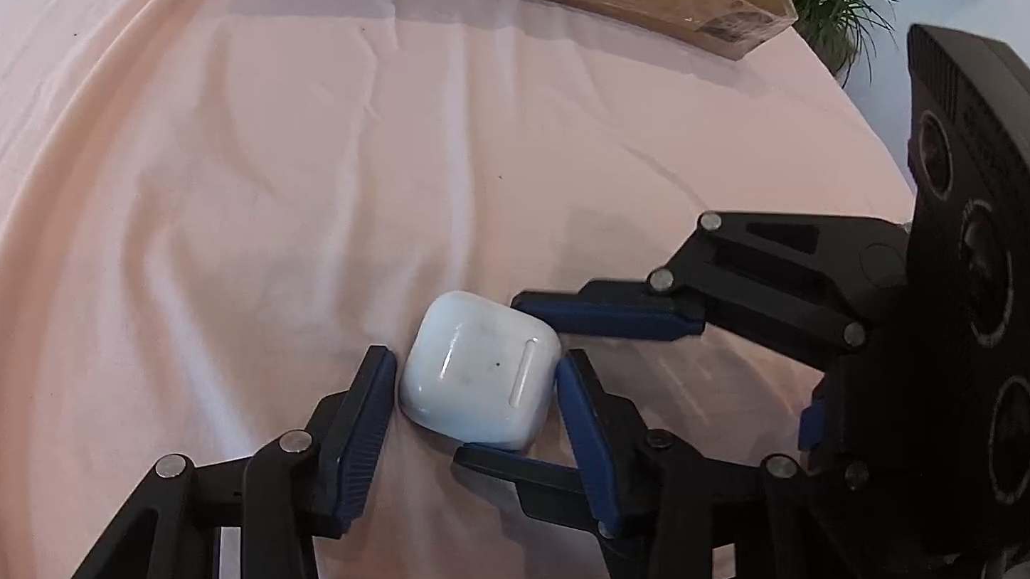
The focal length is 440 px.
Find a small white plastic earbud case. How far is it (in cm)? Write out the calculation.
Location: (477, 380)
Endpoints: (413, 347), (549, 398)
Size in the image = √((549 − 413)² + (398 − 347)²) = 145 px
Real size ≈ 4.3 cm
Depth = focal length × real size / size in the image = 440 × 4.3 / 145 = 13.0 cm
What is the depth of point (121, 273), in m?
0.110
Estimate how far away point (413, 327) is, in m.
0.132
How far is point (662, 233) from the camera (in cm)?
18.4
